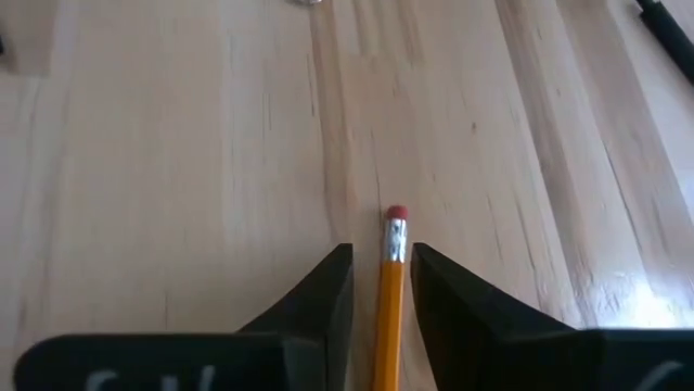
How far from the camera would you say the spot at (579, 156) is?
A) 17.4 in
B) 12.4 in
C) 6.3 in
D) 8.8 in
C) 6.3 in
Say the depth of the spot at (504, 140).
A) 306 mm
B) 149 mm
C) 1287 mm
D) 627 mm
B) 149 mm
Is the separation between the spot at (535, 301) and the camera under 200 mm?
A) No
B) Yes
B) Yes
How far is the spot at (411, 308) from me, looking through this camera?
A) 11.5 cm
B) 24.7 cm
A) 11.5 cm
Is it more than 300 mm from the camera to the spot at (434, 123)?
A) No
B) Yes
A) No
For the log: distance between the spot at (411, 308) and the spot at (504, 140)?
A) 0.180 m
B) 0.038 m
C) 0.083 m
C) 0.083 m
